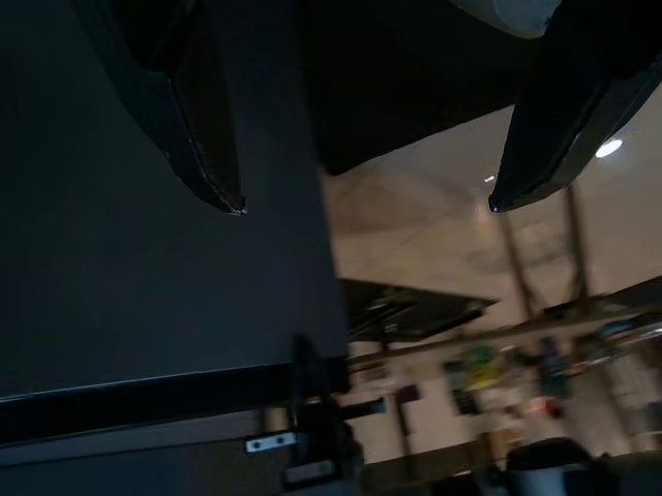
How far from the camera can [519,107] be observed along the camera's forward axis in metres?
0.090

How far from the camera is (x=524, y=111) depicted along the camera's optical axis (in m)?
0.087

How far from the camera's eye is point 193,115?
7.3 cm

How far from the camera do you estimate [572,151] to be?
8.0 cm

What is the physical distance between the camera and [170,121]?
7.3 centimetres

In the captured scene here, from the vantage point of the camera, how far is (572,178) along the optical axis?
8.8 centimetres

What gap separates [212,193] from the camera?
95 millimetres

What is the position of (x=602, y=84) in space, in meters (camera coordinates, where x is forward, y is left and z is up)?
(0.069, -0.045, 0.029)

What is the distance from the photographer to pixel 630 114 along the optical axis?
73 millimetres

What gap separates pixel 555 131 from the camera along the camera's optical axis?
8.0cm

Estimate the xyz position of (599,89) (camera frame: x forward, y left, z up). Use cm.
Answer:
(7.0, -4.5, 2.8)

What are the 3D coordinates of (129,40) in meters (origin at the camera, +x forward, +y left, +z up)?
(0.064, 0.032, 0.034)

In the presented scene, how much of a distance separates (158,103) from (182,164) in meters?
0.015
